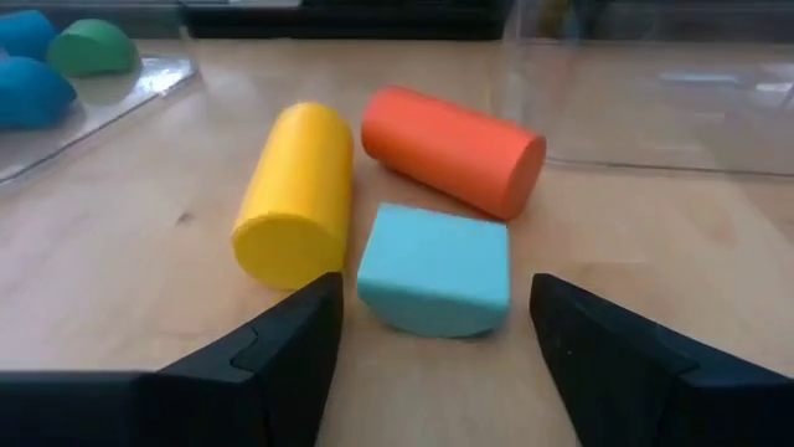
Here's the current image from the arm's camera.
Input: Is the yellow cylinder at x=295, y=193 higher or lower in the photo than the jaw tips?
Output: higher
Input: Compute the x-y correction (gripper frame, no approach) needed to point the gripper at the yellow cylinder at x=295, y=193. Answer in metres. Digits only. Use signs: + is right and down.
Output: [-0.038, -0.027]
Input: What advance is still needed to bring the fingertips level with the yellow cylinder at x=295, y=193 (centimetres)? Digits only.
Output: 0.8
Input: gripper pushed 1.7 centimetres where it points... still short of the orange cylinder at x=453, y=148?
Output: yes
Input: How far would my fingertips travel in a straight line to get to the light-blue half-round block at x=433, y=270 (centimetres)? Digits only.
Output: 1.4
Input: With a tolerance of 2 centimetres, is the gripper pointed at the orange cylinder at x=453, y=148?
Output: no
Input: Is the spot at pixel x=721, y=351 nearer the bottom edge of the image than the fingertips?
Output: yes
